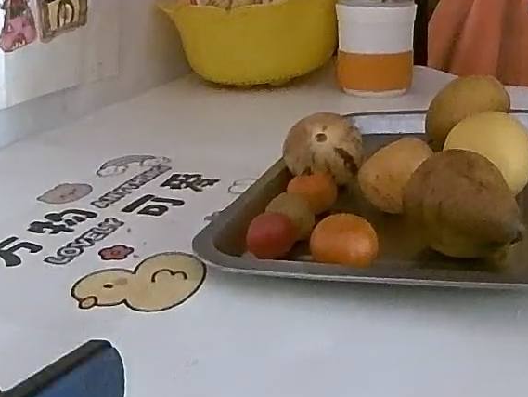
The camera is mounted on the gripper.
farther from lens, the yellow bowl at pixel x=251, y=41 or the brown pear-shaped fruit at pixel x=459, y=204: the yellow bowl
the brown pear-shaped fruit at pixel x=459, y=204 aperture needed: 61 millimetres
the orange-and-white jar at pixel x=374, y=41 to the brown pear-shaped fruit at pixel x=459, y=204 dist: 397 millimetres
lens-to-orange-and-white jar at pixel x=374, y=41 distance: 684 millimetres
